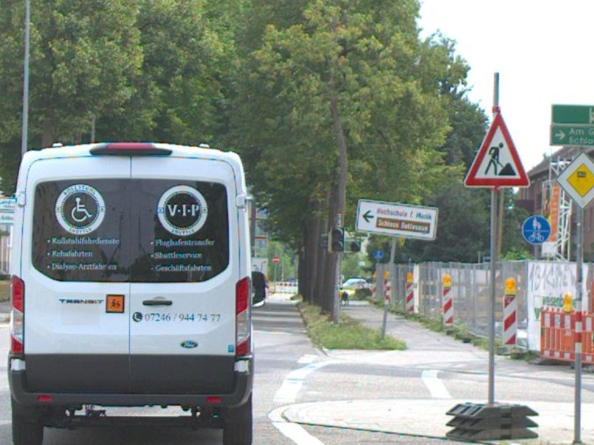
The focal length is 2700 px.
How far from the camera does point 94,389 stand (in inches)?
826

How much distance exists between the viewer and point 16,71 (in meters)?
77.1

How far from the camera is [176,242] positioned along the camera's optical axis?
69.0 feet

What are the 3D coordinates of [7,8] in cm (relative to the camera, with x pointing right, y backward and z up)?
(-810, -7539, 596)

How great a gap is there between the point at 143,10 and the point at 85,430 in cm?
5725

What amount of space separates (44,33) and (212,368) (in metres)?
54.1

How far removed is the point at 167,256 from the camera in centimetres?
2101

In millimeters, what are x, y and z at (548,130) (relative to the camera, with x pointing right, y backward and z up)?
(2447, -26463, 890)

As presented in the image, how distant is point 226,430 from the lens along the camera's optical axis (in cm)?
2201

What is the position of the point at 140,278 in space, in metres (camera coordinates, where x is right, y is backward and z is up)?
(-1.22, -20.98, -0.44)

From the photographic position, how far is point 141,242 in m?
21.0

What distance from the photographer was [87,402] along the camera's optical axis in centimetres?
2085

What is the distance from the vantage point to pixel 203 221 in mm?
21068

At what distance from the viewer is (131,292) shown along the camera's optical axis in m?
21.0
